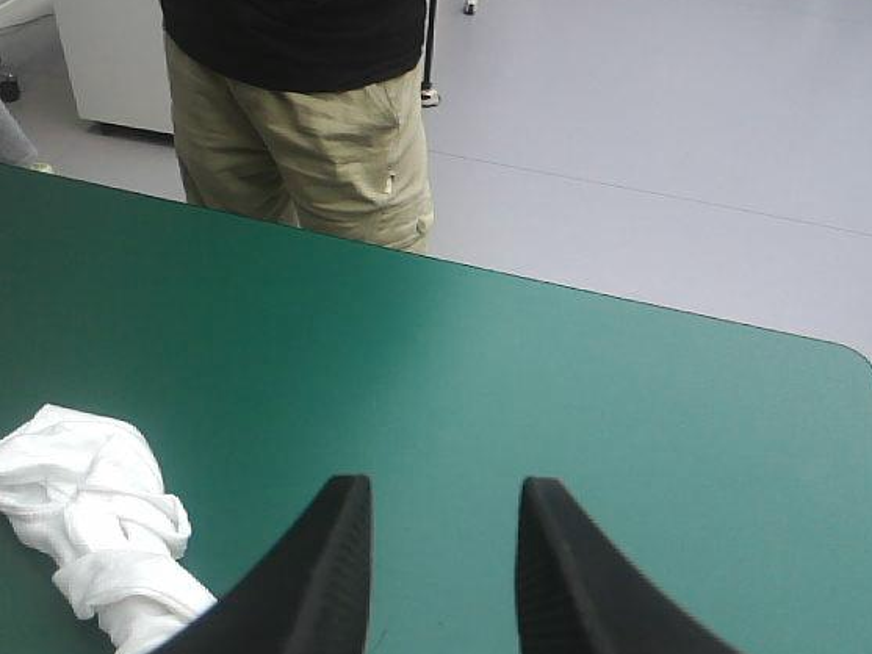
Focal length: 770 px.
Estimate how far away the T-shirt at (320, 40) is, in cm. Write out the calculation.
Actual size ≈ 30.0 cm
Endpoints: (172, 40), (421, 40)
Size in pixels = 421 − 172 = 249 px
Depth = focal length × actual size ÷ size in pixels = 770 × 30.0 ÷ 249 = 92.8 cm
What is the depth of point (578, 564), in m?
0.09
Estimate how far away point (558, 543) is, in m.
0.10
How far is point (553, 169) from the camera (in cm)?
260.6
